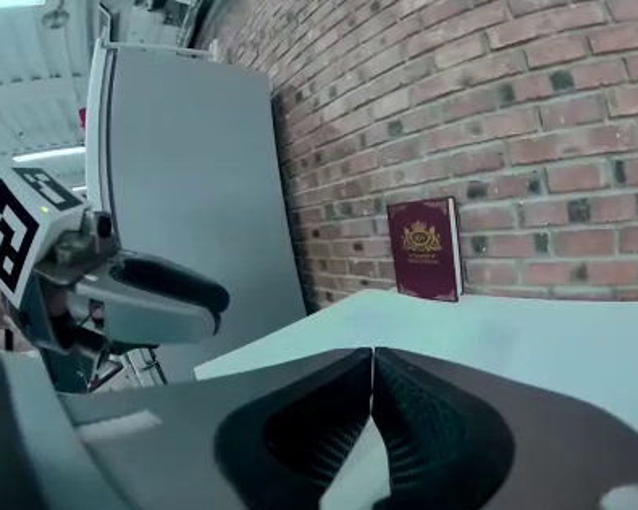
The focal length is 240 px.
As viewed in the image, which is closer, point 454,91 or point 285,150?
point 454,91

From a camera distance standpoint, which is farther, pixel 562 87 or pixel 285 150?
pixel 285 150

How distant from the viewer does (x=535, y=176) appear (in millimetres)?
303

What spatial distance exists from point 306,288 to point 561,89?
953 millimetres

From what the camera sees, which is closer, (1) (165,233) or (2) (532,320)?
(2) (532,320)

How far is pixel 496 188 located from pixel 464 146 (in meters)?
0.106

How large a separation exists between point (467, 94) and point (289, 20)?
76.3 centimetres

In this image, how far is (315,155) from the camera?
2.411 feet

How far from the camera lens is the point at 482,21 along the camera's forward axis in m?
0.272

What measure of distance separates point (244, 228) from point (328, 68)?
53.7 cm

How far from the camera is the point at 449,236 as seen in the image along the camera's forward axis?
41.9cm

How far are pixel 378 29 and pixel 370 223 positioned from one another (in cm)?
50.9

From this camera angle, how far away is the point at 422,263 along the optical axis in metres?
0.484

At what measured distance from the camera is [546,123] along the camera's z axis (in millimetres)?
260

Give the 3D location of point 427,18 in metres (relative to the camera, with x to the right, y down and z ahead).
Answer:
(0.209, -0.512, 0.349)

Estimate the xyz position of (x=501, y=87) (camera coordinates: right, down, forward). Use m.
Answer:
(0.318, -0.302, 0.298)

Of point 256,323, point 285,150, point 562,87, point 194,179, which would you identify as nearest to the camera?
point 562,87

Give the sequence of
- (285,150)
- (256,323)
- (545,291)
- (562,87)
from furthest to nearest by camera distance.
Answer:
(285,150)
(256,323)
(545,291)
(562,87)

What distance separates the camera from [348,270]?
2.459ft

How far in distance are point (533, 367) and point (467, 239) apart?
0.286 meters

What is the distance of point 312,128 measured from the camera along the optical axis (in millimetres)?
715

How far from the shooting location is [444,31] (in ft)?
1.094

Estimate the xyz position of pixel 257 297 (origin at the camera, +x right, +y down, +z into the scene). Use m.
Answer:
(-0.191, 0.132, 0.767)
